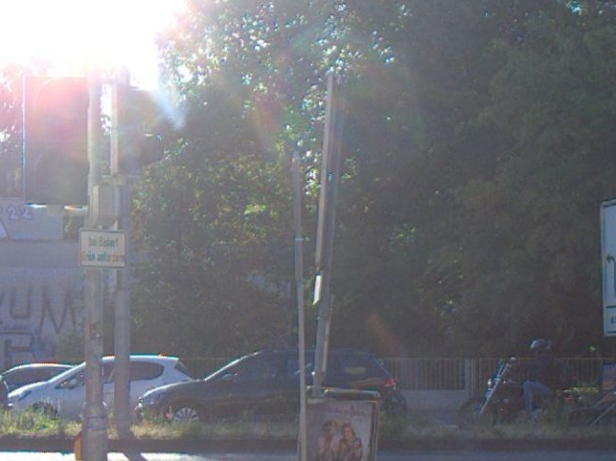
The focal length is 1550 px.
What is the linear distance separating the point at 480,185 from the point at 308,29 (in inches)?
858

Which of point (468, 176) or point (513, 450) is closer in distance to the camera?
point (513, 450)

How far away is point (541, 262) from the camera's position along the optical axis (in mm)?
41511

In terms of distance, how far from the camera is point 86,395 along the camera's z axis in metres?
29.2

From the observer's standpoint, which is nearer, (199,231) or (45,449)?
(45,449)

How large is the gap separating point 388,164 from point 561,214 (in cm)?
1308

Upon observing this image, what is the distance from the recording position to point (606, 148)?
134 ft

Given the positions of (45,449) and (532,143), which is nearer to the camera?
(45,449)

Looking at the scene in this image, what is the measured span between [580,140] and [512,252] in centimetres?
370

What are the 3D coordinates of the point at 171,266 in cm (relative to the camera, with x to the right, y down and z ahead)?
(-351, 87, 3971)

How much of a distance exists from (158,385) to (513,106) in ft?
56.0

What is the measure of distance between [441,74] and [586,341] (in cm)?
956

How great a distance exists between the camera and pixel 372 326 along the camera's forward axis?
49.0 m

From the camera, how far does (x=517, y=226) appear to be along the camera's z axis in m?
42.4

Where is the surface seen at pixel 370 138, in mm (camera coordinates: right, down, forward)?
(2064, -2961, 53210)

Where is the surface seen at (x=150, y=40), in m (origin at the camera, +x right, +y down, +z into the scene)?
(-6.59, -7.60, 65.35)

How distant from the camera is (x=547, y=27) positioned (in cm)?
4667

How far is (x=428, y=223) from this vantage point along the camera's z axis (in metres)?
49.1

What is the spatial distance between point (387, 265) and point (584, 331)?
8.44 metres

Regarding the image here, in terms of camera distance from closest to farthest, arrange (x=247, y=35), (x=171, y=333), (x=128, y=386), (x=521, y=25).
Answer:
(x=128, y=386)
(x=171, y=333)
(x=521, y=25)
(x=247, y=35)

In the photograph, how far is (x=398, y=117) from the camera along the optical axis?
53301 millimetres

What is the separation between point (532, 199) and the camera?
137ft

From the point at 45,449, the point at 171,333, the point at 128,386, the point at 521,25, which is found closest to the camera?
the point at 45,449
